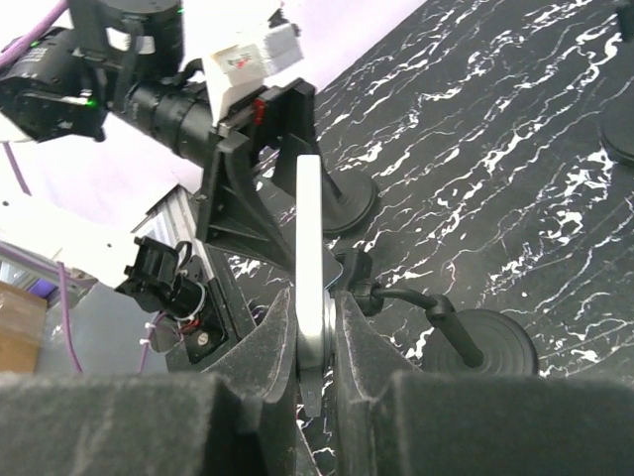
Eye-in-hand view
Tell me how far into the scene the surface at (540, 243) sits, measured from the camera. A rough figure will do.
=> Somewhere near 46 cm.
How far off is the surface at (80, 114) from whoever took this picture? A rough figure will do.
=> Roughly 33 cm.
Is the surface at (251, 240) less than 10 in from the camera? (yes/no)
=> no
